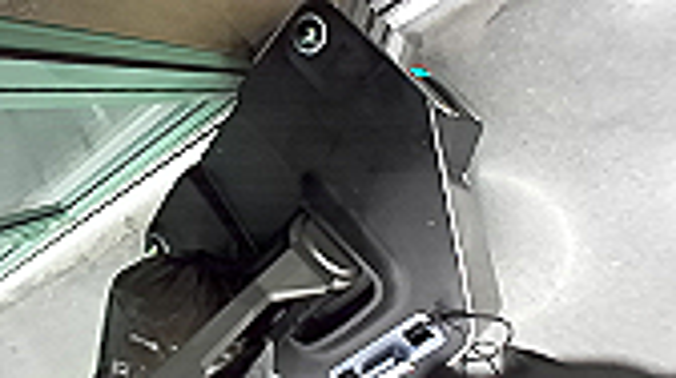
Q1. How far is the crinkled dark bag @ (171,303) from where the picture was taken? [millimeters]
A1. Somewhere near 502mm.

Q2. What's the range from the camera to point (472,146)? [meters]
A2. I'd say 0.561m.

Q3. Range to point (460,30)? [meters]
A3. Estimated at 0.732m.

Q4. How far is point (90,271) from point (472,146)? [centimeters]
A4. Looks like 136.9cm.

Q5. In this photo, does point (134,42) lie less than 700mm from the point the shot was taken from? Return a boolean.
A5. True

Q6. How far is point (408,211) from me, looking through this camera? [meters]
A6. The depth is 0.514m.

